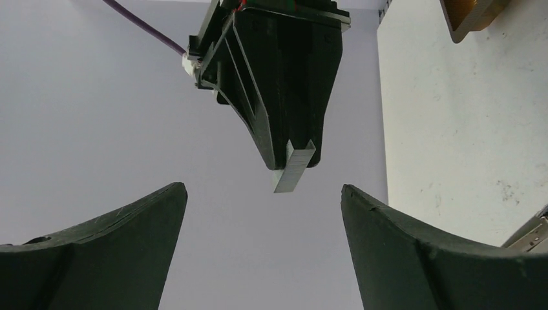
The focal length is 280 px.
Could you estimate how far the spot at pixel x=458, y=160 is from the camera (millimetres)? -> 421 mm
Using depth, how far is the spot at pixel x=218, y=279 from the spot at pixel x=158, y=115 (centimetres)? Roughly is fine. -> 43 cm
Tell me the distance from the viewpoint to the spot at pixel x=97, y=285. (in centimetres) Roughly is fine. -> 7 cm
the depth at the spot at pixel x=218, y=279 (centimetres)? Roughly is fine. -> 62 cm
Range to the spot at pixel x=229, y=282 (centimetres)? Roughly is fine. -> 62 cm
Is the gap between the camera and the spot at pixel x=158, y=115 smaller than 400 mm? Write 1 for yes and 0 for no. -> 0
